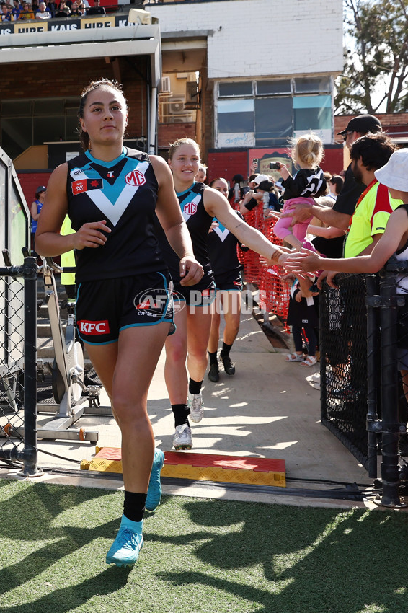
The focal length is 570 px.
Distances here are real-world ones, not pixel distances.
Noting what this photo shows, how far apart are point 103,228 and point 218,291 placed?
434 cm

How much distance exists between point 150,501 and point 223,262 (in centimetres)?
394

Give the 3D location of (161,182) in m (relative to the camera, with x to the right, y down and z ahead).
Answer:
(-0.20, -0.59, 2.71)

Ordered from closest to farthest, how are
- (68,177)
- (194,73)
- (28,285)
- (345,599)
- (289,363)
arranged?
(345,599) < (68,177) < (28,285) < (289,363) < (194,73)

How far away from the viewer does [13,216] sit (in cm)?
546

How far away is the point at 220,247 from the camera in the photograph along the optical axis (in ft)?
21.6

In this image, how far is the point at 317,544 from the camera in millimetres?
2624

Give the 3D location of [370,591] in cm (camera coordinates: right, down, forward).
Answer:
(65, 110, 221)

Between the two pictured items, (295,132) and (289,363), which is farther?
(295,132)

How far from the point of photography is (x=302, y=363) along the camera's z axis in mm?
6879

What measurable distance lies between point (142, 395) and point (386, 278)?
1.48m

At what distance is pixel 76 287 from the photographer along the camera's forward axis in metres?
2.65

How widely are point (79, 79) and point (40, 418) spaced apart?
44.8 feet

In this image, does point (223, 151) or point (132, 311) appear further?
point (223, 151)

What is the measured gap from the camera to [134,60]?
14607 mm

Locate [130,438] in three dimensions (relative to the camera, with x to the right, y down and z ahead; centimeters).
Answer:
(-31, 56, 243)

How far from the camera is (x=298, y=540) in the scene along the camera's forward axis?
2661mm

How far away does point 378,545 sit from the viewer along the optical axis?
261cm

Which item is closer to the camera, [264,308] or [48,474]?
[48,474]

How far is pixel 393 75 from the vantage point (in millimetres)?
30490

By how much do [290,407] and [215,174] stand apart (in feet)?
43.7

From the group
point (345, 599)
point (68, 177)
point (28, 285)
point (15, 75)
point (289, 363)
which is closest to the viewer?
point (345, 599)

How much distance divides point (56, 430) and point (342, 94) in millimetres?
31423
